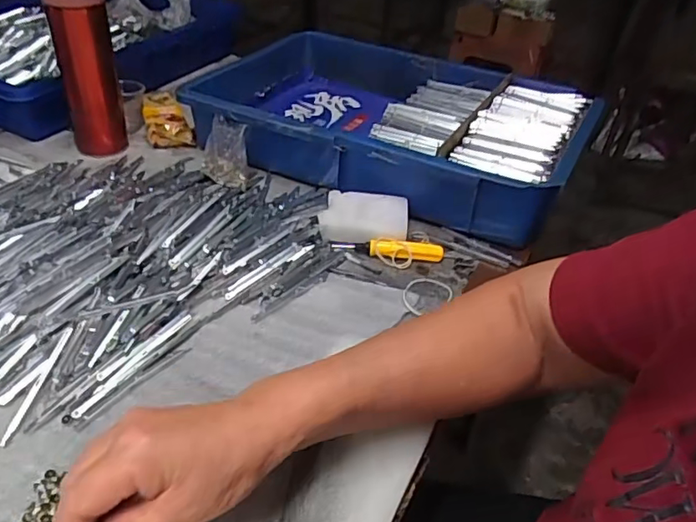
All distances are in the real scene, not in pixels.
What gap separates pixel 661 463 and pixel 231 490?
19.6 cm

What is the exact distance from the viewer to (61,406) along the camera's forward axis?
0.372 m

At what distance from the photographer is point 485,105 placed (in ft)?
2.054

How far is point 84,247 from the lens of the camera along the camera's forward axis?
1.498ft

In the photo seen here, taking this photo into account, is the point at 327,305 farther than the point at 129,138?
No

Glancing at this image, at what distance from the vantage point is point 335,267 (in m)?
0.513

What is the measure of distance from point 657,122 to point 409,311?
5.476 feet

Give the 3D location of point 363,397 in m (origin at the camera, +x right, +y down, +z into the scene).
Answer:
(0.008, 0.076, 0.311)

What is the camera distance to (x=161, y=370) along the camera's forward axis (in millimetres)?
407

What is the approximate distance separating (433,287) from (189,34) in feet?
1.777

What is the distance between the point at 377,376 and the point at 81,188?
386 millimetres

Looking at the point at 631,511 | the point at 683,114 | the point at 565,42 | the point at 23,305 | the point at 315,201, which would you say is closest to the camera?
the point at 631,511

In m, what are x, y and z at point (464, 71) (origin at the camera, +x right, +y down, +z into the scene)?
(0.147, -0.239, 0.729)

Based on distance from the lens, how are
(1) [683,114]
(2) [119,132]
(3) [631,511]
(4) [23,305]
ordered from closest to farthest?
1. (3) [631,511]
2. (4) [23,305]
3. (2) [119,132]
4. (1) [683,114]

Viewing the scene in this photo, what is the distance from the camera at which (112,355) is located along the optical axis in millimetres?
399

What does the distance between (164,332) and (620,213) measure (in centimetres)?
146.6

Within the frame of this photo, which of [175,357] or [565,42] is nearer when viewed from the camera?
[175,357]

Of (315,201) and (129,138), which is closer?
(315,201)

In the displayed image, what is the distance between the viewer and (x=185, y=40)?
31.39 inches

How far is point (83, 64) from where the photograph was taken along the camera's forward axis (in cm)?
59.5

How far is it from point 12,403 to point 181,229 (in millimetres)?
192

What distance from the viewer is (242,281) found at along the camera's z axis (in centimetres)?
47.8

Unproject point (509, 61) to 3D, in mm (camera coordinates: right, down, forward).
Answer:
(416, -515, 1498)
